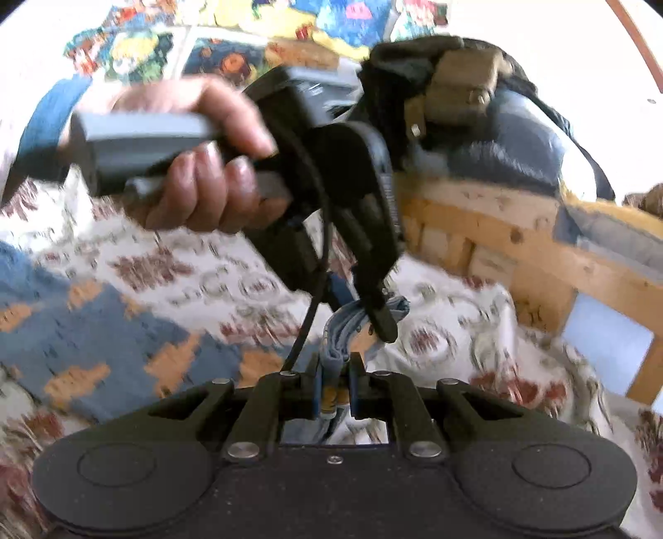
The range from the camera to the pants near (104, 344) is 26.2 cm.
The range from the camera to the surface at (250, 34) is 77.1 cm.
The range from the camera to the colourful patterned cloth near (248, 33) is 76.7 cm.
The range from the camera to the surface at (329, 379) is 11.8 cm.
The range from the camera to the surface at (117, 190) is 10.4 cm.
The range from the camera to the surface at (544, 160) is 41.2 cm.
